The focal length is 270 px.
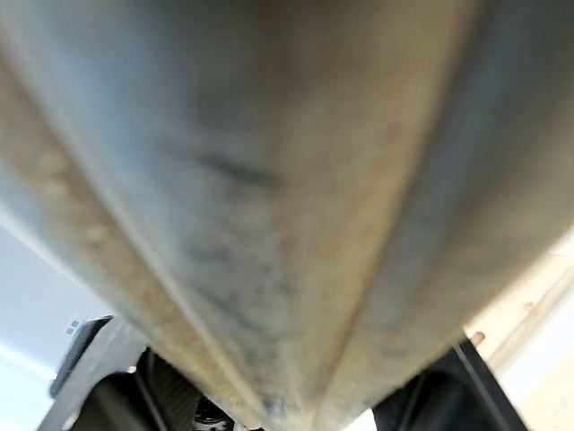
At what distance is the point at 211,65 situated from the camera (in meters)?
0.035

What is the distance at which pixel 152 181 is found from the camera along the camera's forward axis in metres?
0.043

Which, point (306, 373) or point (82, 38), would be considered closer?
point (82, 38)

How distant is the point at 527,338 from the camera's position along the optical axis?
0.777 ft

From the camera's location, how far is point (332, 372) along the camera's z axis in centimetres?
6.1

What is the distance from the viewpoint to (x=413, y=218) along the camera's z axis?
0.151 ft

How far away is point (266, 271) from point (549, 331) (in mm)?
299

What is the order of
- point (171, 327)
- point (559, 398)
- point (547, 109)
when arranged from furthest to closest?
point (559, 398), point (171, 327), point (547, 109)

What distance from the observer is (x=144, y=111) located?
0.129 feet

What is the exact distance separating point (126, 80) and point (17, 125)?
37mm

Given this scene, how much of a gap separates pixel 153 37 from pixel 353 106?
0.093 ft

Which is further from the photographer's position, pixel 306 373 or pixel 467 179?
pixel 306 373

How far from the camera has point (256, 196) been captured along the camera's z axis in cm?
4.5

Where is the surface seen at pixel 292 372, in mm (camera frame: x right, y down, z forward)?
(2, 31, 61)

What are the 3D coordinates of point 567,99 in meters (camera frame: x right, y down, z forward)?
(0.034, -0.016, 0.032)

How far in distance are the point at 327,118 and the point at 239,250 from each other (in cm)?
2.6

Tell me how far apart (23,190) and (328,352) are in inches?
3.25

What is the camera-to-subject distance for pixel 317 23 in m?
0.034

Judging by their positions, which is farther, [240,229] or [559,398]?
[559,398]

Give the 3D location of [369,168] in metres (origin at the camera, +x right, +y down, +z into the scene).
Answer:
(0.014, -0.010, 0.044)

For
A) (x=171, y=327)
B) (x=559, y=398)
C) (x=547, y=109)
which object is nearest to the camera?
(x=547, y=109)

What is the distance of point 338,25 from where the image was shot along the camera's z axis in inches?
1.36
